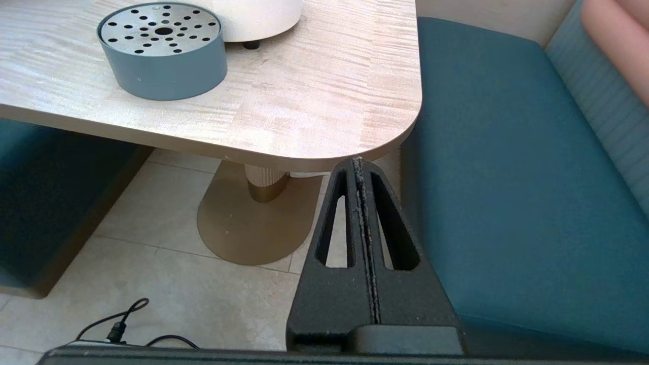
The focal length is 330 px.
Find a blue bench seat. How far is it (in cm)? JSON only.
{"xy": [507, 177], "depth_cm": 76.5}
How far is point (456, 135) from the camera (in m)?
0.843
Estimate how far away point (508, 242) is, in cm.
65.1
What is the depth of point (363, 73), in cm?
40.8
